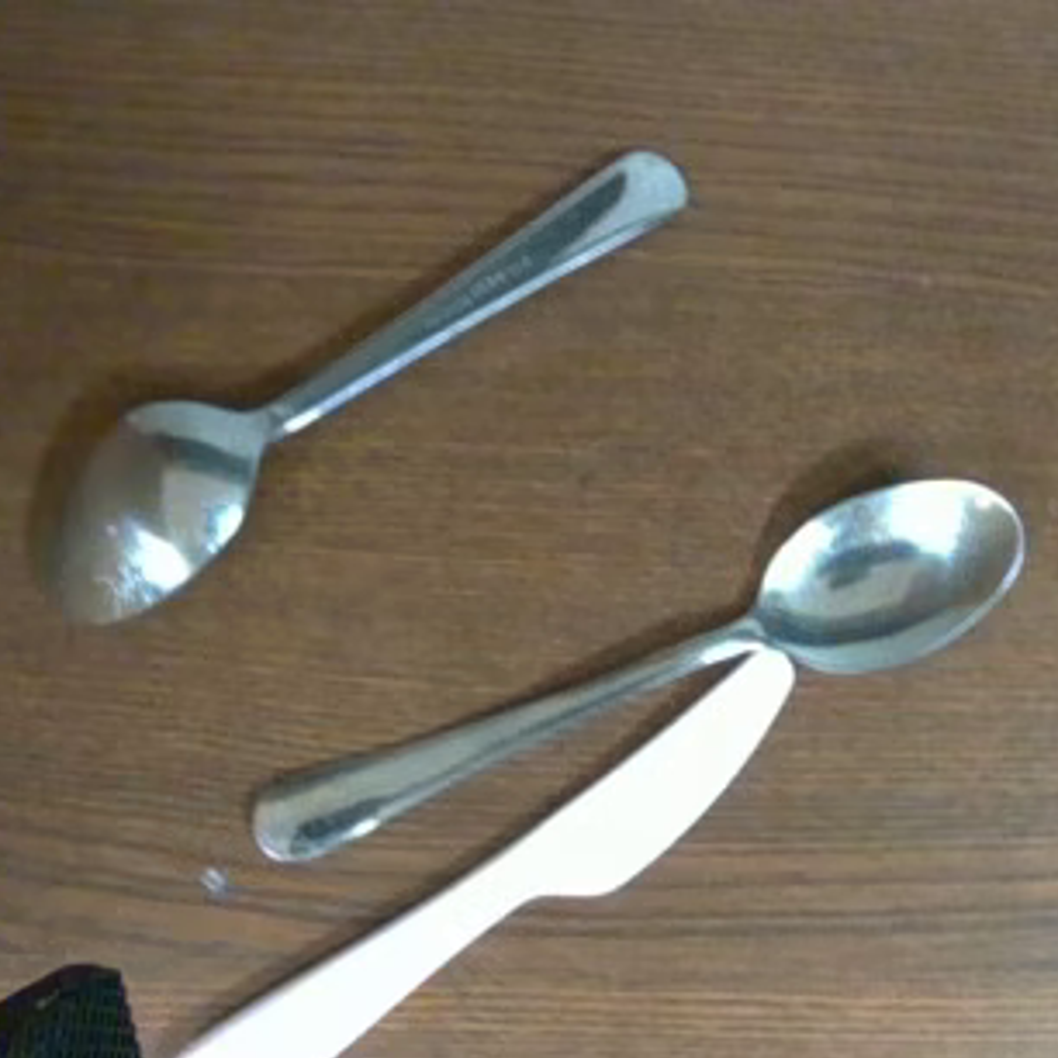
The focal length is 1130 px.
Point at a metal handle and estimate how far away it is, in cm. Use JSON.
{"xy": [627, 195], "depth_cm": 28.7}
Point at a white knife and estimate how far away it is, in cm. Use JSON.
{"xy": [267, 1049], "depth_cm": 25.9}
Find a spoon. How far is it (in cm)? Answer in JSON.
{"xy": [167, 482], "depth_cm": 26.0}
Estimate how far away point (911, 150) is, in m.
0.296
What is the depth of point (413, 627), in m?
0.274
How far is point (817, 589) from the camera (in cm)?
27.6
